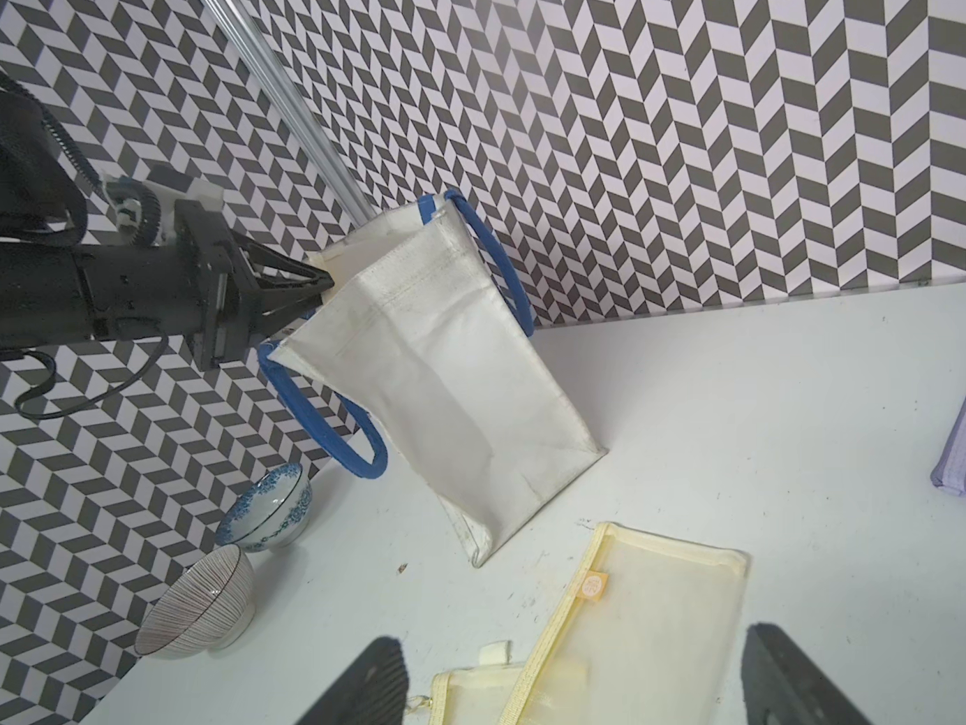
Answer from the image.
Is the pointing axis of your fingers within 4 centimetres of the white canvas bag at (457, 389)? (yes/no)
No.

What distance is the white canvas bag at (457, 389) from the camera at, in cm? Digits only.
36.5

